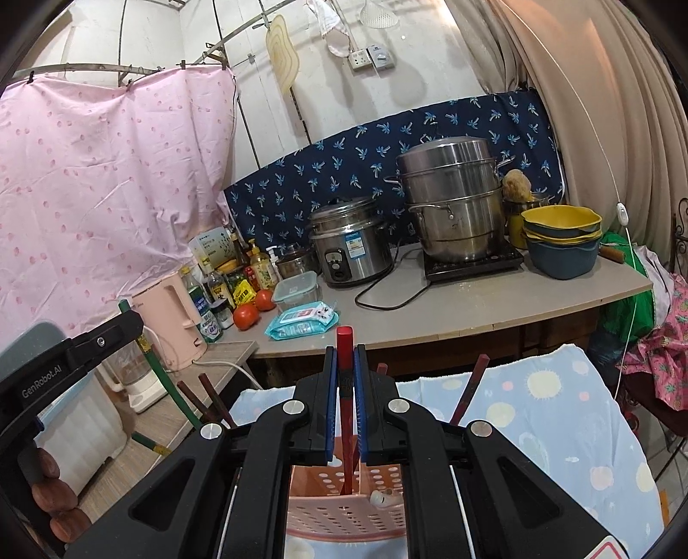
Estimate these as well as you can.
Q: how wide the rice cooker is? Measure in centimetres.
A: 23.5
Q: Calculate the distance from the spotted blue cloth located at (273, 202) to the rice cooker located at (347, 231). Measure in centimetres.
A: 51.4
Q: From the camera's point of view, which is nearer: the spotted blue cloth located at (273, 202) or the rice cooker?
A: rice cooker
